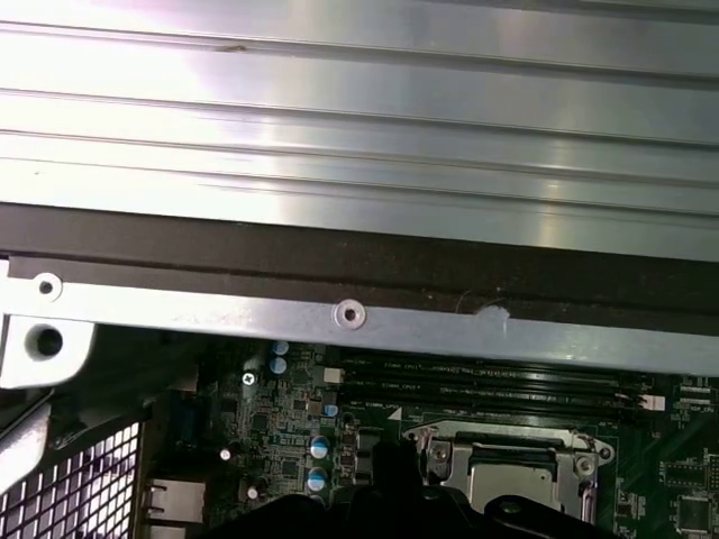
Guess how far the case rail located at <349, 321> is from the lens. Answer in mm.
72

I need to know: is the surface at <370, 122> nearer the camera than the cpu cover located at <509, 454> is?
nope

Which of the surface at <124, 239> and the surface at <309, 377> is at the greater distance from the camera?
surface at <309, 377>

So which is further, the surface at <624, 362> or the surface at <124, 420>?
surface at <124, 420>

Which is farther from the spot the photo was taken from, the surface at <282, 237> or the surface at <713, 177>?
surface at <713, 177>

